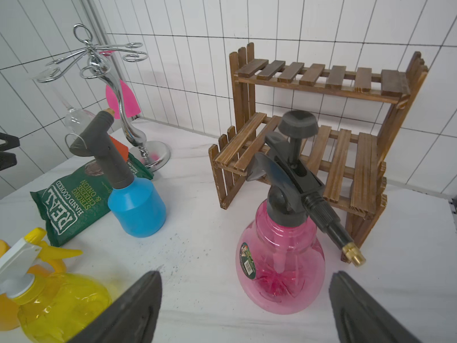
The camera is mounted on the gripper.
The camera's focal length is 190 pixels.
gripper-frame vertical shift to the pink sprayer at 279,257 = Down 0.13 m
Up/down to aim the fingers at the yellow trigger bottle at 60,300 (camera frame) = Down
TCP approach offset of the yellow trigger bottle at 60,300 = 0.10 m
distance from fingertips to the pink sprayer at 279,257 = 0.18 m
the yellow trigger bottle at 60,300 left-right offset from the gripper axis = Left 0.27 m
